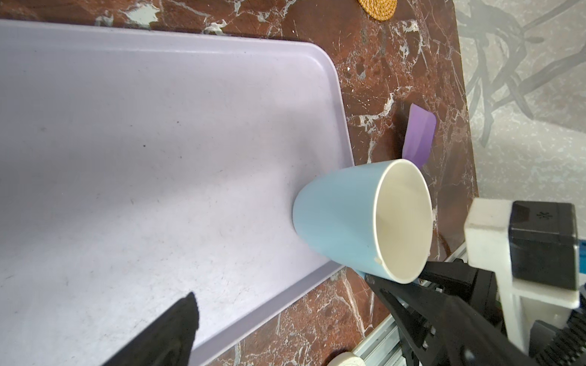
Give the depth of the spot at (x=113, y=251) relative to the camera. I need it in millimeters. 178
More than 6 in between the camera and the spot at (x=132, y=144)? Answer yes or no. Yes
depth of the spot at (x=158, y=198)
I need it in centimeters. 19.1
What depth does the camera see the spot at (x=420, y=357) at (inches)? 7.5
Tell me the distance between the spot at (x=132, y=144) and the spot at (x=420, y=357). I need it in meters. 0.254
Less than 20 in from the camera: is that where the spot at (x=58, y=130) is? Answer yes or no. Yes
